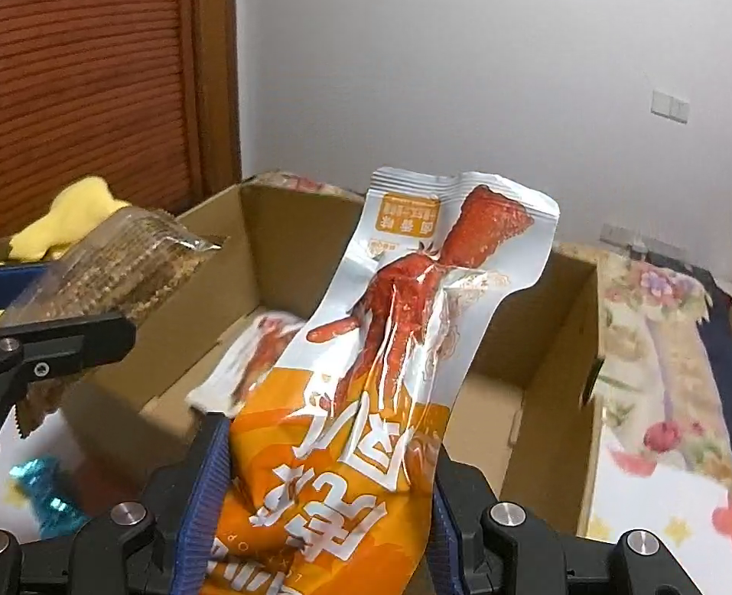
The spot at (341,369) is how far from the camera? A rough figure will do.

Around 12 centimeters.

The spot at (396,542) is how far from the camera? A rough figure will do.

Around 9 centimeters.

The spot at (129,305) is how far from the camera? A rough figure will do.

Around 15 centimeters.

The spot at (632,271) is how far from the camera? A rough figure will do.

Around 115 centimeters.

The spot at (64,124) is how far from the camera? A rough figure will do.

Around 78 centimeters.

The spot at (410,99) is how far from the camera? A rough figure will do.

Around 190 centimeters.

